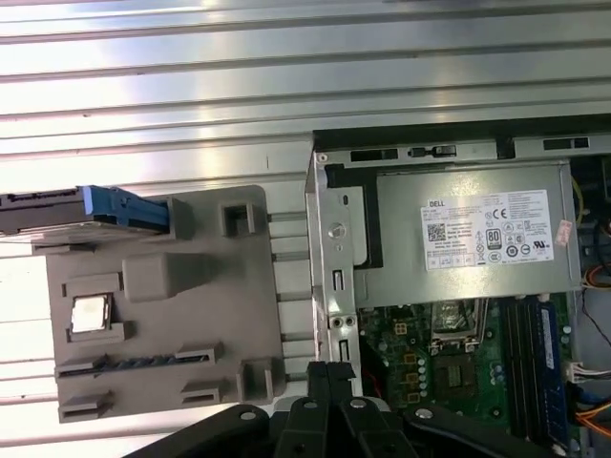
1. camera to pixel column 112, row 33 distance pls
(in m) Just the number.
0.382
2. 0.6 metres — is the holder near column 191, row 315 closer than that to the camera? True or false?
True.
3. In three-dimensional space, how far apart are the disk near column 57, row 213 and the holder near column 191, row 315? (in m) Just the number.
0.175
4. What's the camera depth reading for pixel column 272, row 187? (in m) Just the number.
0.379
5. From pixel column 358, row 253, how far is pixel column 379, row 338? (in m) Just the number.
0.178
6. does the disk near column 57, row 213 exceed 0.4 metres in distance from the camera
True or false?
False.
